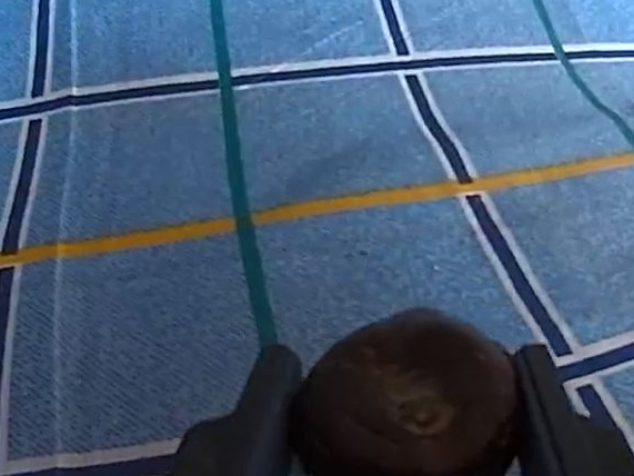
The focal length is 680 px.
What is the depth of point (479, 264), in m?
0.211
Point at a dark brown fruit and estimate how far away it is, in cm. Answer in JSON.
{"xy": [408, 417], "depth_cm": 10.2}
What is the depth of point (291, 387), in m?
0.109
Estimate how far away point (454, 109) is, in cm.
27.8
